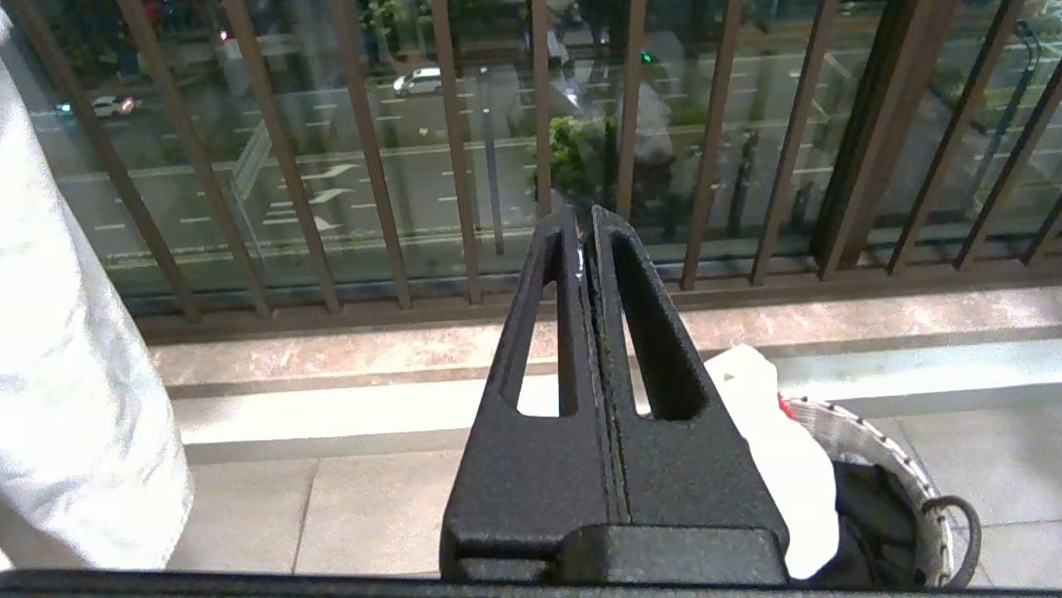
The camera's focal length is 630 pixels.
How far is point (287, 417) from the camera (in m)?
1.246
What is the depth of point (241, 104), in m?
0.896
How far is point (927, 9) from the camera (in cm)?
84.4
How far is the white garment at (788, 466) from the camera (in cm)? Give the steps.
Actual span ~ 29.2 cm
Edge pixels: (741, 345), (827, 562)
Span in the image = sqrt((827 - 741)**2 + (562 - 345)**2) = 233 px
Depth = focal length * actual span / span in the image = 630 * 29.2 / 233 = 79.0 cm
